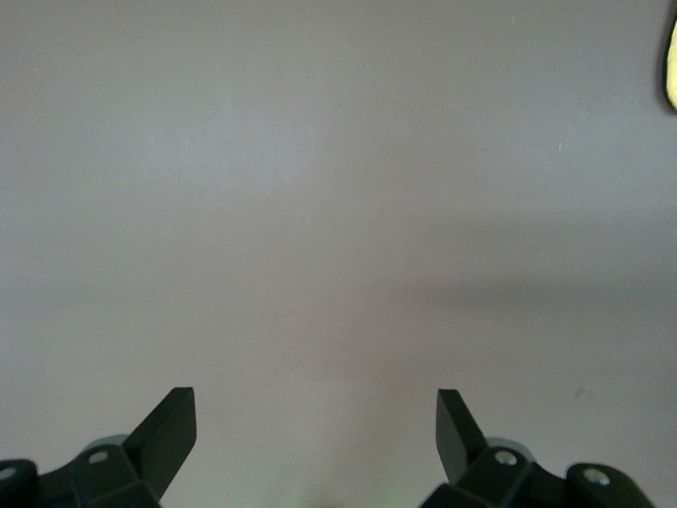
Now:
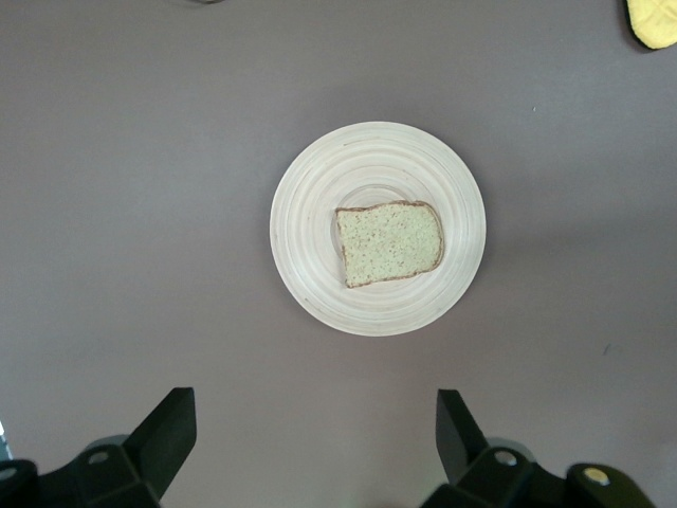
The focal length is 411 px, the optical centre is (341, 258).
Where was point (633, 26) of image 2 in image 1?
[667, 89]
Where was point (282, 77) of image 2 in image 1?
[321, 61]
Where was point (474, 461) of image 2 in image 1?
on the gripper
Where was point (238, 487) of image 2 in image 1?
[188, 466]
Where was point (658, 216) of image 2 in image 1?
[653, 273]
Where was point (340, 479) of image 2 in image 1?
[293, 475]
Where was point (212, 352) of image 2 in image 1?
[189, 324]
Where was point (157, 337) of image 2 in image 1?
[135, 297]
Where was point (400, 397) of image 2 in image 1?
[371, 403]
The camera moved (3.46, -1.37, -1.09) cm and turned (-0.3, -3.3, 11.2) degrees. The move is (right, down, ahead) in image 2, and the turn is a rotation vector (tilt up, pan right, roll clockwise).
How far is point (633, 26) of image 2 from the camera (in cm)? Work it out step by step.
Same point in image 1: (667, 89)
Lens distortion: small
Without the rotation = (667, 89) rotated by (0.3, 3.3, -11.2) degrees = (666, 13)
Disparity in x = 666 − 633 = 33 px
Pixels from centre = 666 − 341 = 325 px
Depth = (focal length × move right − pixels from centre × move ahead) / disparity = (411 × 3.46 − 325 × (-1.09)) / 33 = (1422.06 − (-354.25)) / 33 = 1776.31 / 33 = 53.8 cm
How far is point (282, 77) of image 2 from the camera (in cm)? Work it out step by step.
Same point in image 1: (321, 61)
Lens distortion: small
Without the rotation = (321, 61) rotated by (0.3, 3.3, -11.2) degrees = (306, 64)
Disparity in x = 306 − 282 = 24 px
Pixels from centre = 306 − 341 = -35 px
Depth = (focal length × move right − pixels from centre × move ahead) / disparity = (411 × 3.46 − (-35) × (-1.09)) / 24 = (1422.06 − 38.15) / 24 = 1383.91 / 24 = 57.7 cm
